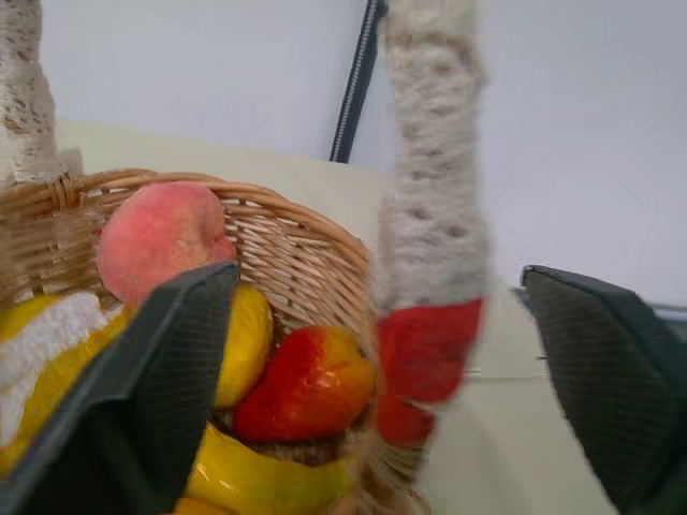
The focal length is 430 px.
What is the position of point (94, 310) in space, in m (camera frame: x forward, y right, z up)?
(0.217, -0.126, -0.028)

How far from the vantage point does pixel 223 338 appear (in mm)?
89

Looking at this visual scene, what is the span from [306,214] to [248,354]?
0.08 m

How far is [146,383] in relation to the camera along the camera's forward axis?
6.0 cm

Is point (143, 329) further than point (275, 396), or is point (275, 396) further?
point (275, 396)

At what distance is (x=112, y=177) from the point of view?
0.771 feet

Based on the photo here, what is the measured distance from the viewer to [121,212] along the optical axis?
7.83 inches

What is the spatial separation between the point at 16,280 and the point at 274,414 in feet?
0.50

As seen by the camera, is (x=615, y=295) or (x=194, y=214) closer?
(x=615, y=295)

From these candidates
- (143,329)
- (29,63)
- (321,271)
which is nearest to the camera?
(143,329)

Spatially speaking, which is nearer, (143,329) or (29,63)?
(143,329)

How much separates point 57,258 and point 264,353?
0.13m

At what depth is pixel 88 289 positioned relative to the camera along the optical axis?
0.25 metres

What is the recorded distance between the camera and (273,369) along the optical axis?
0.673 feet

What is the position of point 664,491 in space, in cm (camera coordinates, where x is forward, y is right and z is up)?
(6.2, 4.8, -3.5)

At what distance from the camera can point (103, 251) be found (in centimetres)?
19.4

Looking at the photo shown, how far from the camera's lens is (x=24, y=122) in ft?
0.61

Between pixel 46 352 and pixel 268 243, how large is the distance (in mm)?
121

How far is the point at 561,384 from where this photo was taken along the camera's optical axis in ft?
0.27

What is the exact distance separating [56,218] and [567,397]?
0.804 ft

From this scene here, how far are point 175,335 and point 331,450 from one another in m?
0.15

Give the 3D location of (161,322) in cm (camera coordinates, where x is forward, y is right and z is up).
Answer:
(6.6, -2.8, -1.0)

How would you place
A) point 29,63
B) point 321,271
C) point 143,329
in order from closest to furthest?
1. point 143,329
2. point 29,63
3. point 321,271
